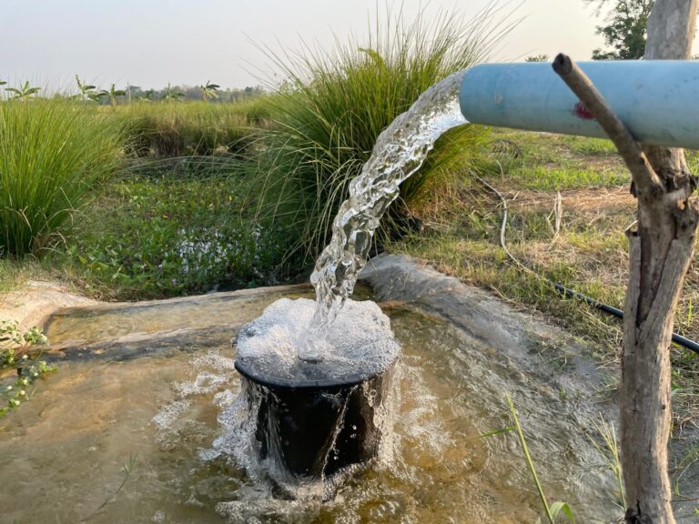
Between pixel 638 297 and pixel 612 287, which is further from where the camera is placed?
pixel 612 287

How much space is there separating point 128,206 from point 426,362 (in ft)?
13.2

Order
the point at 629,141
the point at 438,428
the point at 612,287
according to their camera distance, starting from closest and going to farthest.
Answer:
the point at 629,141 < the point at 438,428 < the point at 612,287

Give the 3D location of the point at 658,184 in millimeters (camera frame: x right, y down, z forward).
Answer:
(488, -123, 927)

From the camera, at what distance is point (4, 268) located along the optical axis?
12.1ft

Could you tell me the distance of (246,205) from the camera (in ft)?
16.2

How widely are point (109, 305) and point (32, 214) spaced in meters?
1.14

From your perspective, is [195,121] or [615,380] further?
[195,121]

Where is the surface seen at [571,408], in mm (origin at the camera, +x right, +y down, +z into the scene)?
(854, 567, 2264)

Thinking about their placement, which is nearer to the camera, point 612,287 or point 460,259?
point 612,287

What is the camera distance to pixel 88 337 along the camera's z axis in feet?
9.86

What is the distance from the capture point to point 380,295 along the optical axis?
361 centimetres

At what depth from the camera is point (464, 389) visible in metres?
2.50

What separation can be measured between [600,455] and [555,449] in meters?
0.15

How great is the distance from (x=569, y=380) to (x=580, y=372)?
57 millimetres

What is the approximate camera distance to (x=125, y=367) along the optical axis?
8.95 ft

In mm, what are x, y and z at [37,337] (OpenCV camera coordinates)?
(-1515, 365, 2854)

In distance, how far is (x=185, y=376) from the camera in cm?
266

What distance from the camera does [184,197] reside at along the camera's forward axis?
20.0 feet

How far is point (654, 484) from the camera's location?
3.53 ft

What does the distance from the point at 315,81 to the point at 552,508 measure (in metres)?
3.78

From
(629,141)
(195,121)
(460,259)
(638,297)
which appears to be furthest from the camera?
(195,121)

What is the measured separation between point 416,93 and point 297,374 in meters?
2.83
